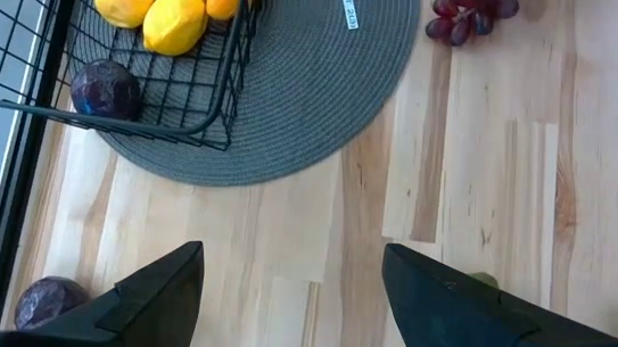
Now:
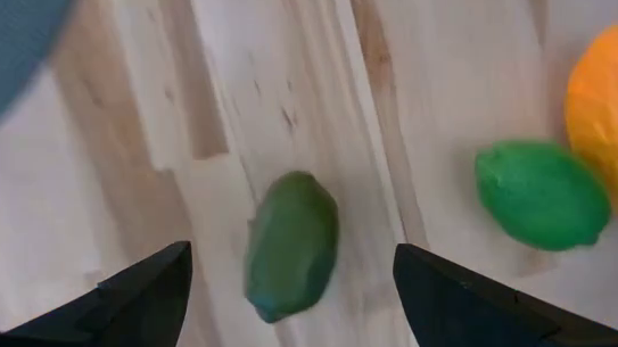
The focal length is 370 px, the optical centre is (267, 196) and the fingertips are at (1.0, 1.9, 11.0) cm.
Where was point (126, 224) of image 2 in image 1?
[349, 263]
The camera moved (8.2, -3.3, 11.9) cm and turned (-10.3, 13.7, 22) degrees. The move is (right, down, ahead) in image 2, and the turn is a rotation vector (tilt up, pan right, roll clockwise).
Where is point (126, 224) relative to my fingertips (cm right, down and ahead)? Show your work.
Match in image 1: (349, 263)
Lens distortion: small
Corrected for the turn = (349, 263) rotated by (10.3, -13.7, -22) degrees = (267, 179)
Parallax in x = 267 - 126 = 141 px
Pixels from centre = 267 - 267 = 0 px
Depth = (focal length · move right - pixels from centre · move ahead) / parallax = (370 · 8.2 - 0 · 11.9) / 141 = (3034 - 0) / 141 = 3034 / 141 = 21.5 cm
Right of the camera = (x - centre x) · depth / focal length = (126 - 267) · 21.5 / 370 = -8.2 cm
Down from the camera = (y - centre y) · depth / focal length = (224 - 196) · 21.5 / 370 = 1.6 cm
Offset = (right, down, depth) - fingertips = (-8.2, 1.6, 21.5) - (1.0, 1.9, 11.0) = (-9.2, -0.3, 10.5) cm
Between the fingers? no
